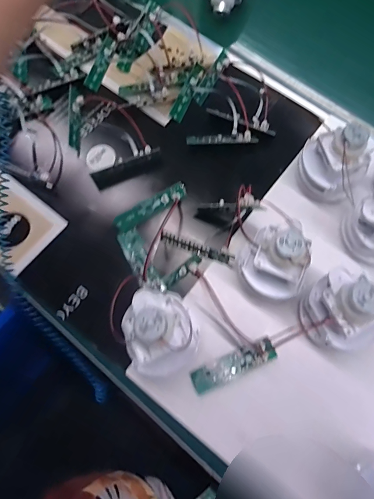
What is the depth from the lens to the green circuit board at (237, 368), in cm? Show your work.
Opposite edges: (192, 385), (274, 346)
Real span across the view ≈ 8.7 cm
Span in the image = √((274 - 192)² + (385 - 346)²) = 91 px
Focal length ≈ 350 px
Distance from the camera = focal length × real span / span in the image = 350 × 8.7 / 91 = 33.5 cm
